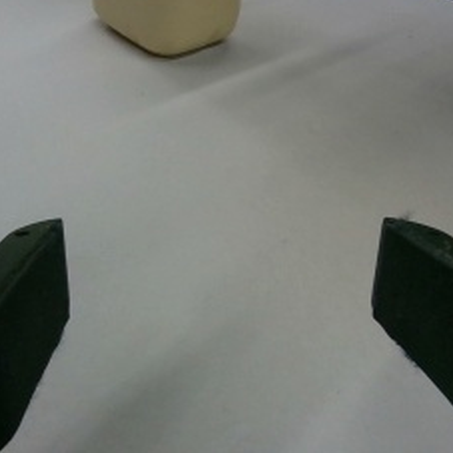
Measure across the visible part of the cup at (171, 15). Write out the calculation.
True size ≈ 9.6 cm
Opposite edges: (96, 15), (238, 15)
Apparent size = 238 − 96 = 142 px
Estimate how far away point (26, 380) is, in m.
0.076
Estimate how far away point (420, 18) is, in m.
0.428
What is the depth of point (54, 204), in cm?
18.5
